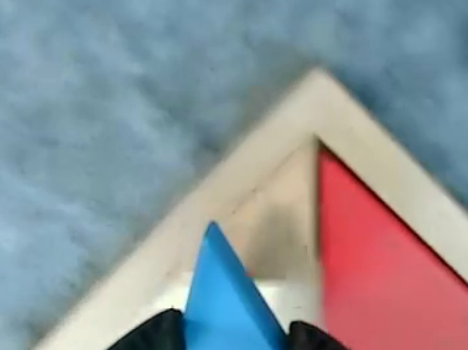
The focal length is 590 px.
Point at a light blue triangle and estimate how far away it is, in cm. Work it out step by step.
Location: (225, 320)
Opposite edges: (184, 322), (285, 345)
Apparent size = sqrt((285 - 184)^2 + (345 - 322)^2) = 104 px
Physical size ≈ 2.1 cm
Distance = focal length * physical size / apparent size = 590 * 2.1 / 104 = 11.9 cm
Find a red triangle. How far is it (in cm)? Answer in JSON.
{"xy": [401, 318], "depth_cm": 13.5}
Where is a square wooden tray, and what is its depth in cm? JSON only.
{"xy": [218, 192], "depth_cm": 12.9}
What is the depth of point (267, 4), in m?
0.120
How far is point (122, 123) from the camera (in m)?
0.132
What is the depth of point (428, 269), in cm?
13.0
